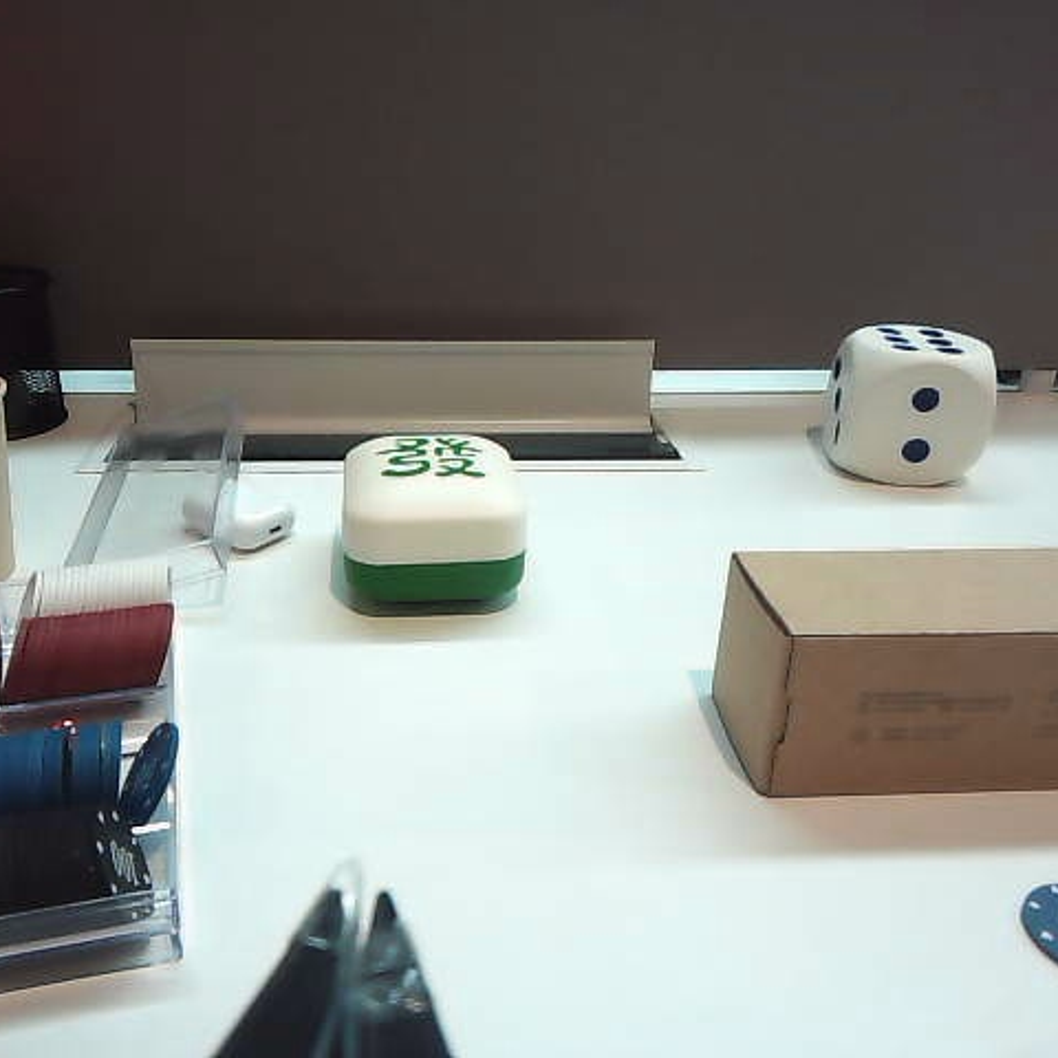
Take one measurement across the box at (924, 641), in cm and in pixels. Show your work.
True size ≈ 9.0 cm
Opposite edges: (923, 549), (926, 791)
Size in the image = √((926 - 923)² + (791 - 549)²) = 242 px
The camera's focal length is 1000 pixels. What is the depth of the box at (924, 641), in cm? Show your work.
Distance from the camera = focal length · true size / size in the image = 1000 · 9.0 / 242 = 37.2 cm
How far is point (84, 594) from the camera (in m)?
0.41
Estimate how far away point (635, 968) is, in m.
0.29
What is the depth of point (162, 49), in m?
0.63
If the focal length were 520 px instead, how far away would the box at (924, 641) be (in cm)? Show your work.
Distance from the camera = focal length · true size / size in the image = 520 · 9.0 / 242 = 19.3 cm
